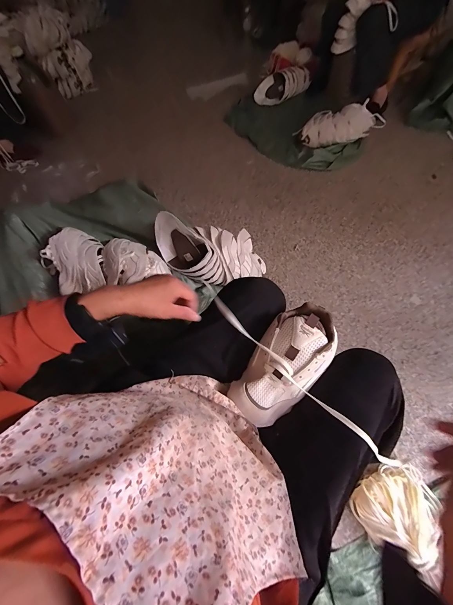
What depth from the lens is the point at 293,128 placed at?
1393mm

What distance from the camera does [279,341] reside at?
1.337ft

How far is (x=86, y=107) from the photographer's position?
4.798 ft

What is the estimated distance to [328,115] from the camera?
4.104 feet

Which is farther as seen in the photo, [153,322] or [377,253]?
[377,253]

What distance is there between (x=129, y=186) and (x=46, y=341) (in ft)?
2.418

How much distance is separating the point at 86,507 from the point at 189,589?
8.7 cm

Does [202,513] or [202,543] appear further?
[202,513]

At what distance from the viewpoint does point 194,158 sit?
53.21 inches

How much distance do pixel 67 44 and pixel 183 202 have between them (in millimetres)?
1201

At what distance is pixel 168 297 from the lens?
392 millimetres

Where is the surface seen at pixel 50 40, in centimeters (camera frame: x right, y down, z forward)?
(-92.5, -137.6, 137.1)

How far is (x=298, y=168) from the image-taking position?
1.275 metres

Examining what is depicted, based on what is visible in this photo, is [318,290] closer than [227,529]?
No

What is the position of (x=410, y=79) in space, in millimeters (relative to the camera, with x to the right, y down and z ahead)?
(1011, -1227, 1435)

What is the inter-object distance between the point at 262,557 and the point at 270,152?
5.041 feet

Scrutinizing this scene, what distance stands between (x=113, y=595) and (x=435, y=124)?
1.995 meters

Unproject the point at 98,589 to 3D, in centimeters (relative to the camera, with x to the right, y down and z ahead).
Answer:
(-7.0, 15.8, 14.3)

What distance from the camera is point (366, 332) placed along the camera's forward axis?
2.851 feet

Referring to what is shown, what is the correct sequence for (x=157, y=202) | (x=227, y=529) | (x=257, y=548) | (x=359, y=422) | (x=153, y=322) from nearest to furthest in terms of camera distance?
(x=227, y=529) < (x=257, y=548) < (x=359, y=422) < (x=153, y=322) < (x=157, y=202)

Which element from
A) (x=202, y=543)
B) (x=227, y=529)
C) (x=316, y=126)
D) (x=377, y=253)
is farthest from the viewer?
(x=316, y=126)

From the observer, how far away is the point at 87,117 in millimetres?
1414

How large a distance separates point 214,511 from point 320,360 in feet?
0.812
